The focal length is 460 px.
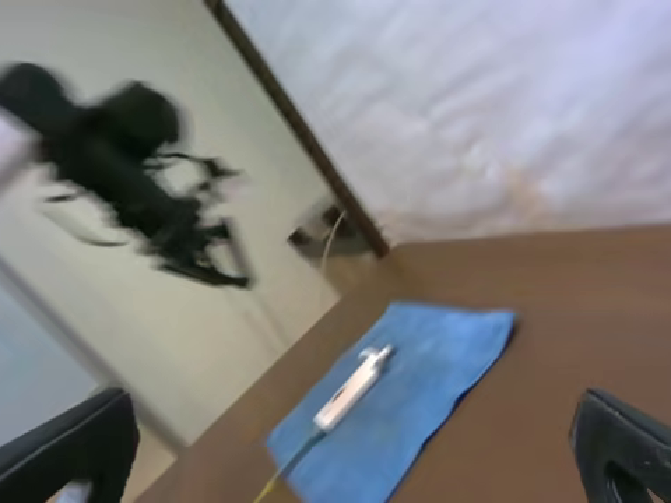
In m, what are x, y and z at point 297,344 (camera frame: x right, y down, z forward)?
(-0.080, 0.196, 0.971)

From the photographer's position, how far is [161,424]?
5.285ft

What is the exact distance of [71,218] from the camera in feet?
5.156

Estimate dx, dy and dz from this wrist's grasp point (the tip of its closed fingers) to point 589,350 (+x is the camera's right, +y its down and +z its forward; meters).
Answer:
(0.239, 0.063, 0.327)

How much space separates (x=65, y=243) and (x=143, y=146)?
1.276 meters

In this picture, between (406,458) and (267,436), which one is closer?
(406,458)

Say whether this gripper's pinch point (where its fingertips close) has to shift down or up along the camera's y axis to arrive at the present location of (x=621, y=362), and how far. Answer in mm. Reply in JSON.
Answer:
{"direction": "down", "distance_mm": 67}

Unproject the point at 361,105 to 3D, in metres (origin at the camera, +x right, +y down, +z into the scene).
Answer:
(0.048, -0.263, 0.824)

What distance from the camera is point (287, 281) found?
194.2 cm

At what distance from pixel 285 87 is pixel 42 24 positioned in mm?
1046

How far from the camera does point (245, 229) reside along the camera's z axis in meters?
1.873

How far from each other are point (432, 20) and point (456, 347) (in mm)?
416

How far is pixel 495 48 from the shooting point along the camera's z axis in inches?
21.07

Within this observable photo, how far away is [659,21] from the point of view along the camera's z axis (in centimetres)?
39.1

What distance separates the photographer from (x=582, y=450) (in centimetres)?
9.3

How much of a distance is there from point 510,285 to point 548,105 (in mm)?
232

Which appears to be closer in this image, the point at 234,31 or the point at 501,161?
the point at 501,161

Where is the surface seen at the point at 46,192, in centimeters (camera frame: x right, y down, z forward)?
(-95.3, -19.7, 154.8)

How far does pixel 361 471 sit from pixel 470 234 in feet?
1.516

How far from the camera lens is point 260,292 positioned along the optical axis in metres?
1.879

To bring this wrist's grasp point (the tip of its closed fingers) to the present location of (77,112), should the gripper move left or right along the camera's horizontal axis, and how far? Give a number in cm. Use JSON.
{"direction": "left", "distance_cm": 25.0}

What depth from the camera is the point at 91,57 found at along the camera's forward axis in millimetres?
1603

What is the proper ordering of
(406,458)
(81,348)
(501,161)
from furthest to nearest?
(81,348)
(501,161)
(406,458)

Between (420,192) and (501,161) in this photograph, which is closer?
(501,161)

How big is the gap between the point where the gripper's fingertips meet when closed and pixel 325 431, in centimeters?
56.5

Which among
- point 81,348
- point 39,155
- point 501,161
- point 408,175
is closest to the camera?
point 39,155

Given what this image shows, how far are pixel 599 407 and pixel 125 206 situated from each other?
45.1 cm
